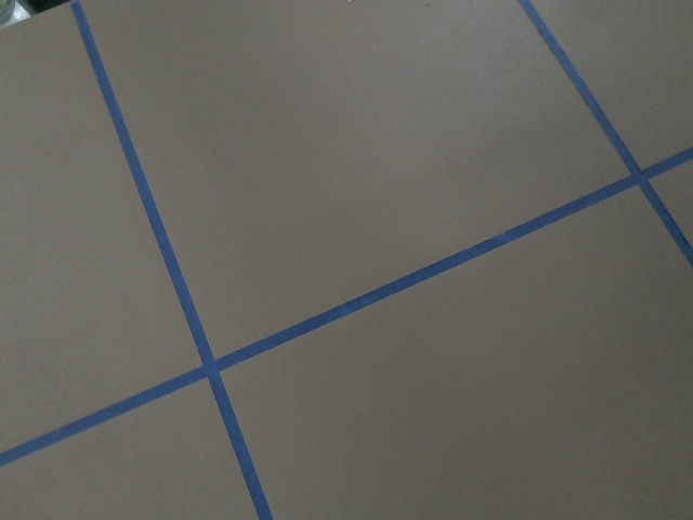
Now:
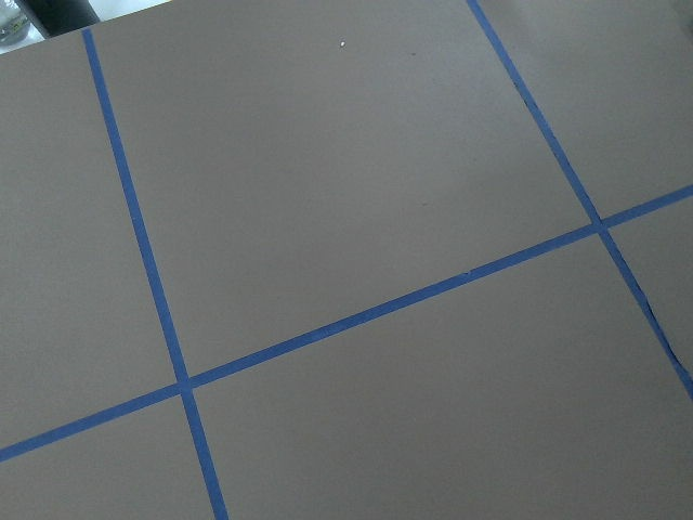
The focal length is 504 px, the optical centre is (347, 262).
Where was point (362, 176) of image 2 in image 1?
[383, 138]
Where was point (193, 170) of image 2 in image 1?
[202, 142]
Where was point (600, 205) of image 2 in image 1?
[638, 155]
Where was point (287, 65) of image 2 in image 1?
[294, 25]
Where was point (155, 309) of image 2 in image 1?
[174, 291]
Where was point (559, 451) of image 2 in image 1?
[610, 415]
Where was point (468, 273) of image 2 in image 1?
[502, 234]
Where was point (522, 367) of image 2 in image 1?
[566, 330]
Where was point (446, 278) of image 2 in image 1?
[480, 241]
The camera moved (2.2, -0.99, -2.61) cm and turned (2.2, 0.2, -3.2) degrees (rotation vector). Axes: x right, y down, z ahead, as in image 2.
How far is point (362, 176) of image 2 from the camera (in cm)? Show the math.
Match in image 1: (383, 138)
Lens distortion: small
Without the rotation = (383, 138) rotated by (-2.2, -0.2, 3.2) degrees = (387, 160)
Disparity in x = 387 − 362 = 25 px
Pixels from centre = 387 − 347 = 40 px
Depth = (focal length × move right − pixels from centre × move ahead) / disparity = (504 × 2.2 − 40 × (-2.61)) / 25 = (1108.8 − (-104.4)) / 25 = 1213.2 / 25 = 48.5 cm
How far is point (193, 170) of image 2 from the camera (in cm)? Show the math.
Match in image 1: (202, 142)
Lens distortion: small
Without the rotation = (202, 142) rotated by (-2.2, -0.2, 3.2) degrees = (208, 154)
Disparity in y = 154 − 170 = -16 px
Pixels from centre = 154 − 262 = -108 px
Depth = (focal length × move down − pixels from centre × move ahead) / disparity = (504 × (-0.99) − (-108) × (-2.61)) / (-16) = (-498.96 − 281.88) / (-16) = -780.84 / (-16) = 48.8 cm
